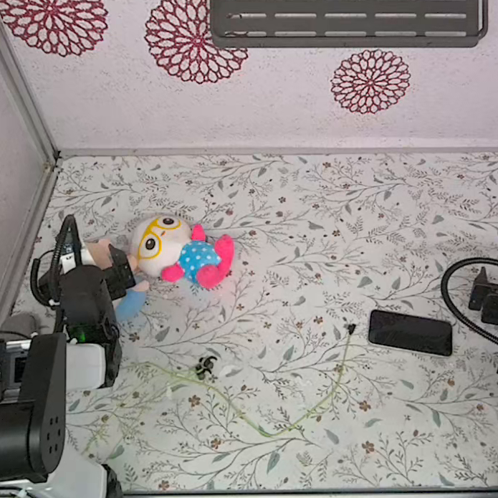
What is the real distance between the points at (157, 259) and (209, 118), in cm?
37.7
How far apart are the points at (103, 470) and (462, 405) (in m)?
0.558
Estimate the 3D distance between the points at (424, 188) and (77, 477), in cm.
86.6
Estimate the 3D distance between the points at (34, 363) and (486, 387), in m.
0.711
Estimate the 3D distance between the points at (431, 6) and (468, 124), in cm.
37.0
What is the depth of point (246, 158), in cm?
123.2
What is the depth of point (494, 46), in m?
1.081
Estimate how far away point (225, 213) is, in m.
1.127
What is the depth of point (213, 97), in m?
1.171
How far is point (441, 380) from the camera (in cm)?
90.1
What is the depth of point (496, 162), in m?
1.227
